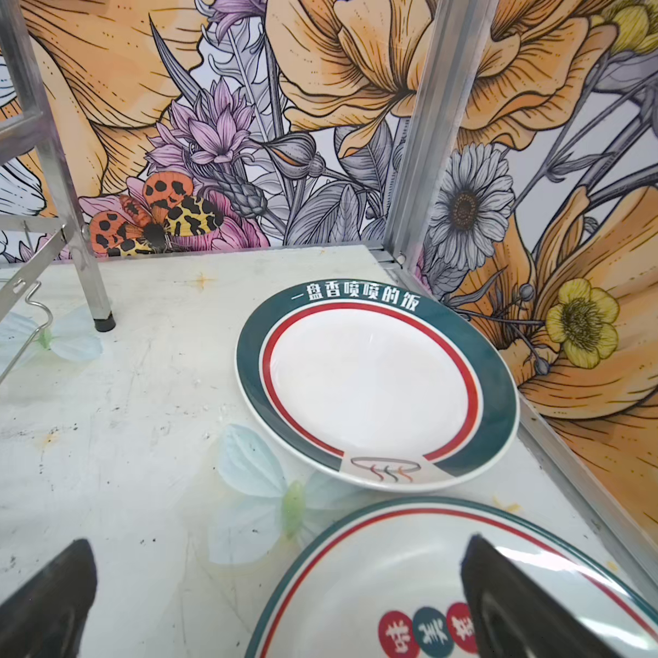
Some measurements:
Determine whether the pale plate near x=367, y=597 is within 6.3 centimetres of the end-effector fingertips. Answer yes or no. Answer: no
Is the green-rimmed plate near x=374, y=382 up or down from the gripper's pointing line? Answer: Go down.
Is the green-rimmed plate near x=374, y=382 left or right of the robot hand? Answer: Should be right.
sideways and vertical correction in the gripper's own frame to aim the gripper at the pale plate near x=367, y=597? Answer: Shift 4.3 centimetres to the right and 10.1 centimetres down.
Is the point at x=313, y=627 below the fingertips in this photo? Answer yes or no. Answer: Yes.
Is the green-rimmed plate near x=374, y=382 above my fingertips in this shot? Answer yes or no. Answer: Yes.
